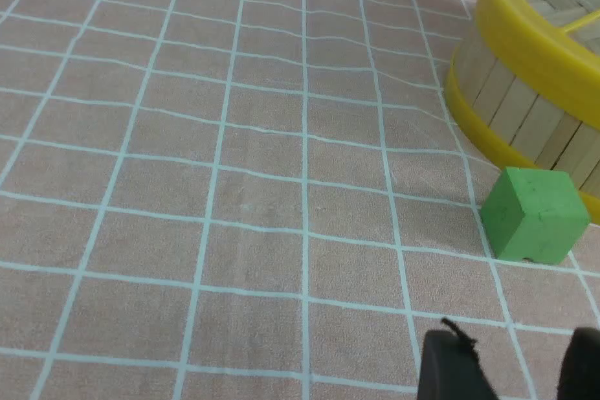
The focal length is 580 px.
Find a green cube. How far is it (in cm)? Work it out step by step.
Position in the image: (533, 215)
Opposite edges: (479, 211), (590, 221)
Size in pixels = √((590 - 479)² + (221 - 211)²) = 111 px
Actual size ≈ 5.4 cm
Distance from the camera = focal length · actual size / size in pixels = 580 · 5.4 / 111 = 28.2 cm
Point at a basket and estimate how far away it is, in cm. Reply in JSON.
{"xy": [536, 125], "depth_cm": 32.1}
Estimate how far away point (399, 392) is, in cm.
23.6
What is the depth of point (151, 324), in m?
0.240
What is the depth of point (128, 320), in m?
0.240
